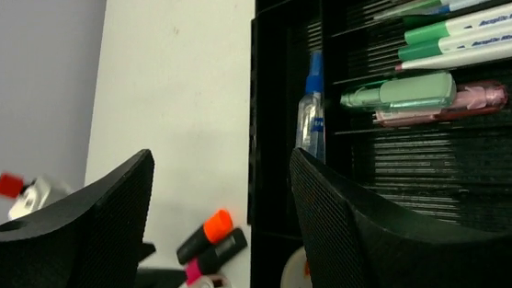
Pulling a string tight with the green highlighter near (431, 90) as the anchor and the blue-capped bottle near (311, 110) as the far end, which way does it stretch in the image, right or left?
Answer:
left
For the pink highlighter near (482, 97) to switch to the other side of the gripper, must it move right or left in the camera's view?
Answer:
left
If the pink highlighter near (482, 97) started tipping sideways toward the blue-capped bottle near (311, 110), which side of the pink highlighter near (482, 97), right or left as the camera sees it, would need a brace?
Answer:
left
